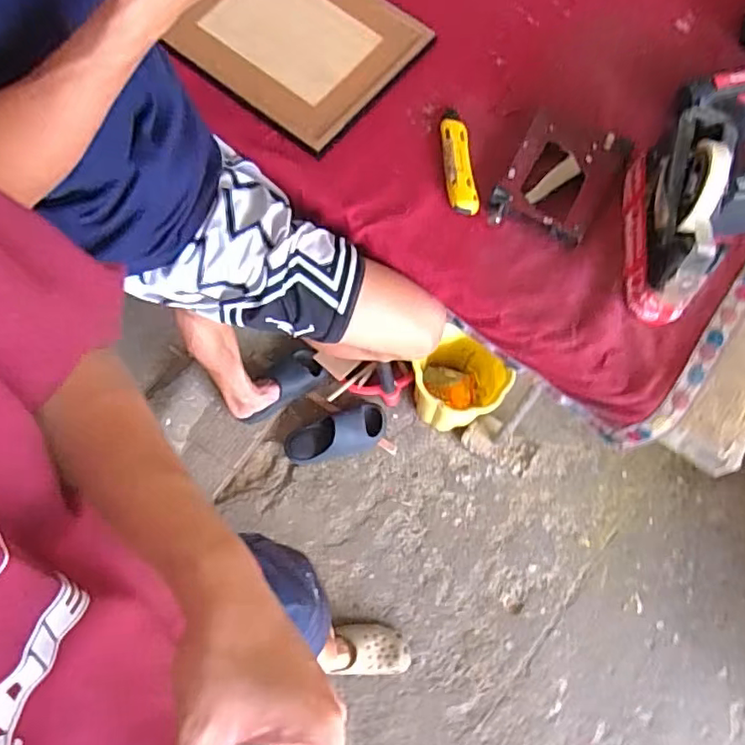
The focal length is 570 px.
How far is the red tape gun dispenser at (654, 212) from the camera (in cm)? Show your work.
Edges: (690, 109), (668, 325)
True span parallel to the image plane ≈ 24.3 cm
Span in the image = √((690 − 668)² + (325 − 109)²) = 217 px
Distance = focal length × true span ÷ span in the image = 570 × 24.3 ÷ 217 = 63.8 cm
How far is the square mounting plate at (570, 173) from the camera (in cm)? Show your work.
Edges: (510, 161), (616, 193)
True span parallel to the image plane ≈ 13.5 cm
Span in the image = √((616 − 510)² + (193 − 161)²) = 111 px
Distance = focal length × true span ÷ span in the image = 570 × 13.5 ÷ 111 = 69.3 cm
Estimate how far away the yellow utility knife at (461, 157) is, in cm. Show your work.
Edges: (447, 111), (466, 215)
True span parallel to the image plane ≈ 13.0 cm
Span in the image = √((466 − 447)² + (215 − 111)²) = 106 px
Distance = focal length × true span ÷ span in the image = 570 × 13.0 ÷ 106 = 69.9 cm
